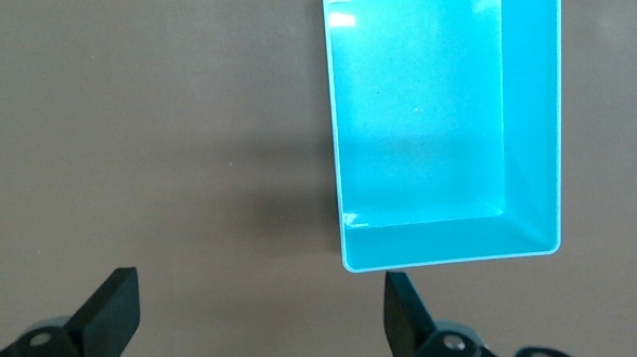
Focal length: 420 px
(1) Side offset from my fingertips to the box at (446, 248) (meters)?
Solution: right by 0.19 metres
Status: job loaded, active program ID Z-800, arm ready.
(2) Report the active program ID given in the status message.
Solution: Z-800
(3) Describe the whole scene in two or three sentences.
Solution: A bright blue, empty plastic bin sits on a plain grey-brown surface, running out of the top of the view. Two black gripper fingers reach in from the bottom edge, and a soft shadow falls to the left of the bin.
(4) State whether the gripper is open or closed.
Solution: The gripper is open, with a wide gap between its two fingers.
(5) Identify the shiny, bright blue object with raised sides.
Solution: It is an open plastic bin or tray.
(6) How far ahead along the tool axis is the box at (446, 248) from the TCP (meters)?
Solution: 0.31 metres
